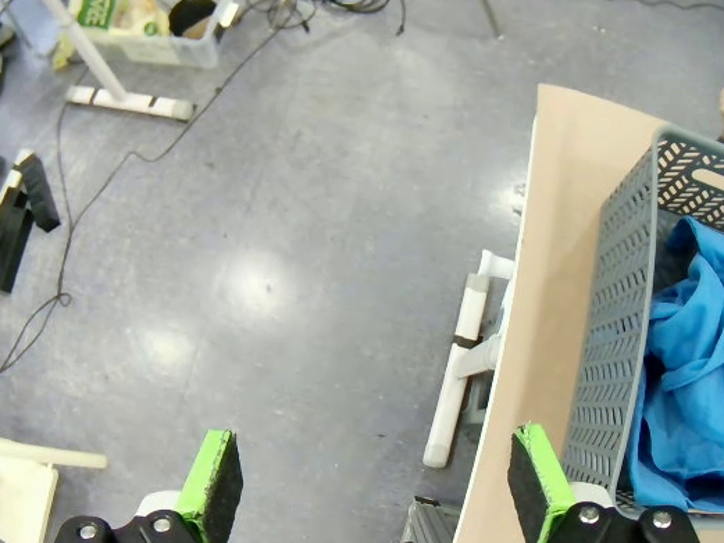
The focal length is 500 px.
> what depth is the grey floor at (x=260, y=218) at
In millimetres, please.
Depth: 1377 millimetres.
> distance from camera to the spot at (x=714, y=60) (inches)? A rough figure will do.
Close to 60 inches.
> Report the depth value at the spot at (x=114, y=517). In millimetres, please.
1200 millimetres, roughly.
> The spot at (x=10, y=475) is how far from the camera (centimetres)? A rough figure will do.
Around 105 centimetres.
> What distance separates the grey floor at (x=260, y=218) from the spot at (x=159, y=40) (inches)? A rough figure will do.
Close to 27 inches.
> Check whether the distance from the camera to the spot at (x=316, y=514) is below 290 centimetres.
Yes
